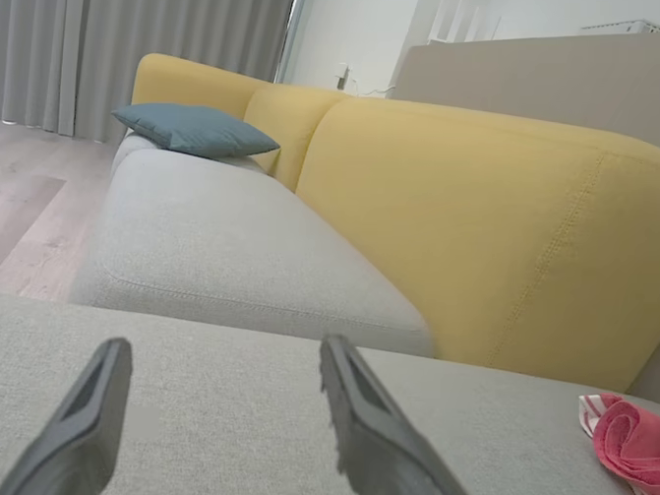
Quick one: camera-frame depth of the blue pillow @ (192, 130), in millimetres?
In camera coordinates, the blue pillow @ (192, 130) has a depth of 1673 millimetres.
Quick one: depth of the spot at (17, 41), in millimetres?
In camera coordinates, the spot at (17, 41) has a depth of 3105 millimetres.
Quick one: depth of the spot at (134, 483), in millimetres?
In camera coordinates, the spot at (134, 483) has a depth of 243 millimetres.
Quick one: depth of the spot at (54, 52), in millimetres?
In camera coordinates, the spot at (54, 52) has a depth of 3208 millimetres.
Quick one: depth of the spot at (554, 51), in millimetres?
In camera coordinates, the spot at (554, 51) has a depth of 1287 millimetres.
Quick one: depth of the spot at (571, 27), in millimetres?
In camera coordinates, the spot at (571, 27) has a depth of 1664 millimetres.
